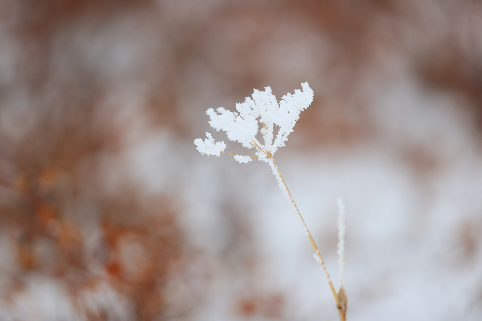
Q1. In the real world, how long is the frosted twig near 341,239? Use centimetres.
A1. about 3.7cm

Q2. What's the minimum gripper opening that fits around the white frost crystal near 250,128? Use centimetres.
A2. about 5.2cm

